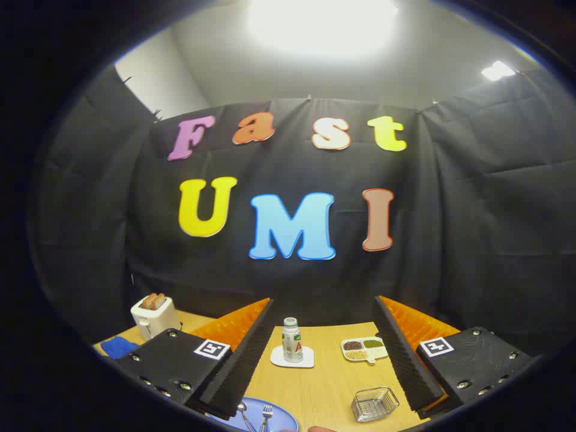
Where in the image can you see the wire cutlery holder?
(375, 403)

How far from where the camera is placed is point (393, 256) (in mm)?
722

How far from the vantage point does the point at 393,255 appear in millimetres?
723

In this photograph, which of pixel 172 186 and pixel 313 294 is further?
pixel 172 186

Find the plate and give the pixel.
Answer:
(273, 420)

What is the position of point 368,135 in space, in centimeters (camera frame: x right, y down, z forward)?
(36.2, -44.4, 80.6)

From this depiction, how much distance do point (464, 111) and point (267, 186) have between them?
103.5cm

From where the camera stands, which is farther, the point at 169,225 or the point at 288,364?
the point at 169,225

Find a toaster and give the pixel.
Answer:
[154,316]

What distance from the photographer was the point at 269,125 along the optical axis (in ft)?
2.793

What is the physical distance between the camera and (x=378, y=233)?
741 mm

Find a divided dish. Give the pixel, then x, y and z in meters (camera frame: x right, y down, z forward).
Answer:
(363,350), at (0.217, 0.496, 0.455)

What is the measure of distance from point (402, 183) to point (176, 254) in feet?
3.604

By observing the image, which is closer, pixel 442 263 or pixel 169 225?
pixel 442 263

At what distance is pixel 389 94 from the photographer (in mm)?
1108

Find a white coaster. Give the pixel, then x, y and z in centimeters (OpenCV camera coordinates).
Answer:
(306, 362), at (2.7, 49.6, 42.9)

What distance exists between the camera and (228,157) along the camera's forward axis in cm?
84.2

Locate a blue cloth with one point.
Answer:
(117, 347)

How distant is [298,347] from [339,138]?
0.939 meters

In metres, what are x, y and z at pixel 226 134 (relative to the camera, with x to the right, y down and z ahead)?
(-0.321, -0.457, 0.864)

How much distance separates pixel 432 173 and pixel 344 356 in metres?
0.930

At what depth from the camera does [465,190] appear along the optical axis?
1.862ft

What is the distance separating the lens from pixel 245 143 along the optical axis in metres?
0.846
